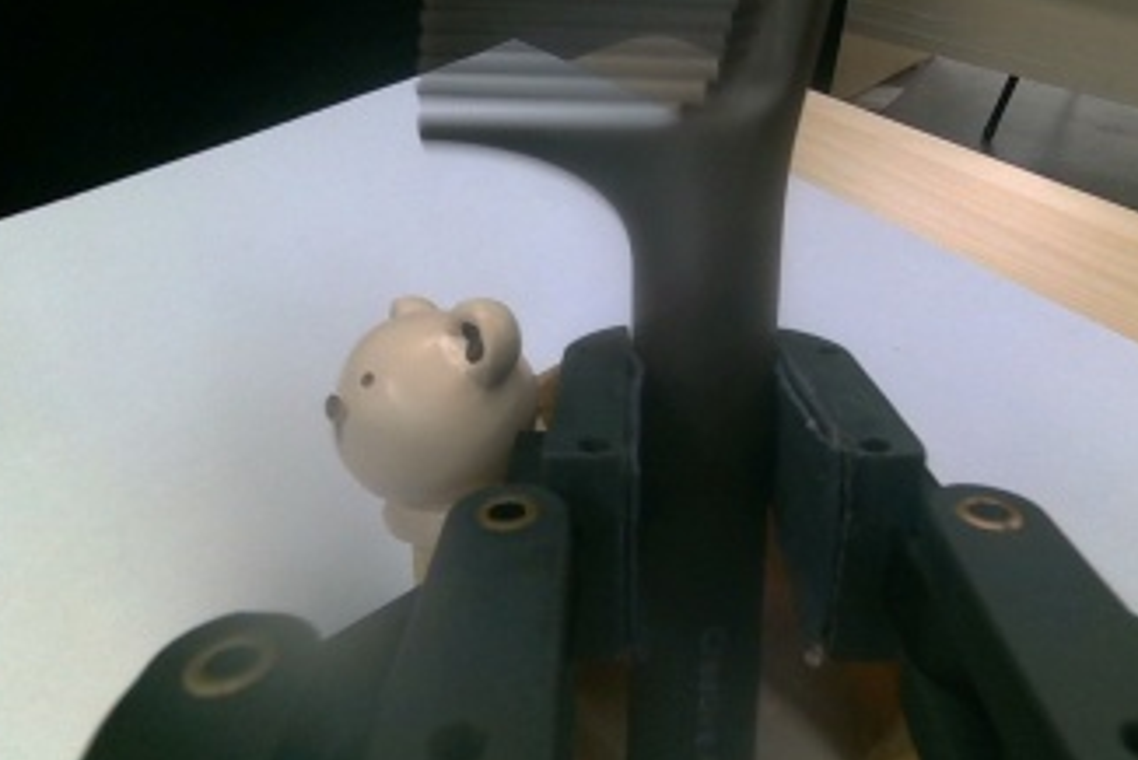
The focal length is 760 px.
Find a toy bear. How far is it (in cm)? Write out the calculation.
Location: (428, 408)
Edge pixels: (369, 486), (510, 311)
Span in the image = √((510 − 369)² + (486 − 311)²) = 225 px
True span ≈ 2.8 cm
Distance = focal length × true span ÷ span in the image = 760 × 2.8 ÷ 225 = 9.5 cm
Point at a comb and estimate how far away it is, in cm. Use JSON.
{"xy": [621, 40], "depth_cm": 8.3}
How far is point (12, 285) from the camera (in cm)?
31.0
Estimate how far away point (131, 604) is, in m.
0.188
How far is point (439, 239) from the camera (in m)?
0.301
